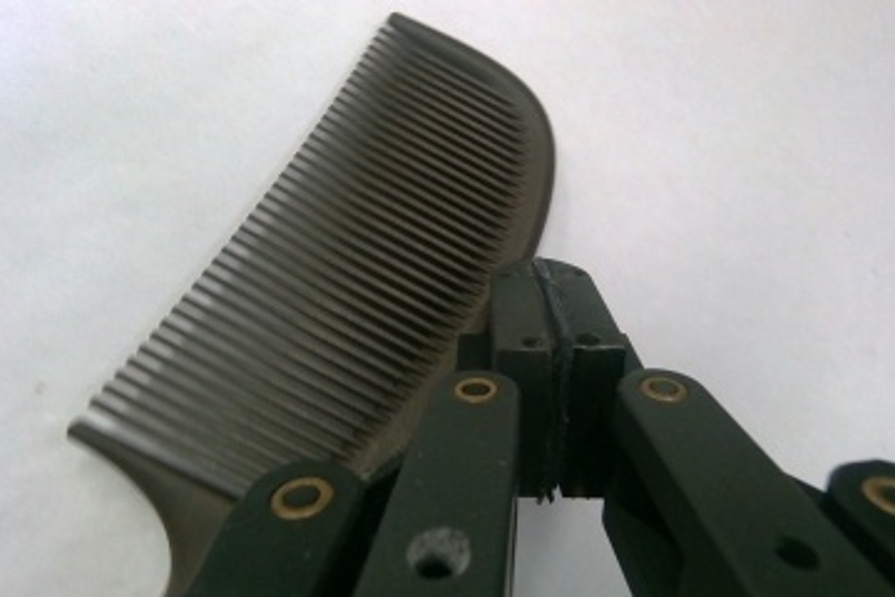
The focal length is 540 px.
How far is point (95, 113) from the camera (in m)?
0.107
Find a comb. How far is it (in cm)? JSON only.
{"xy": [294, 356], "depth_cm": 9.2}
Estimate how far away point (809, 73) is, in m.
0.152
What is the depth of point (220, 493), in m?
0.083
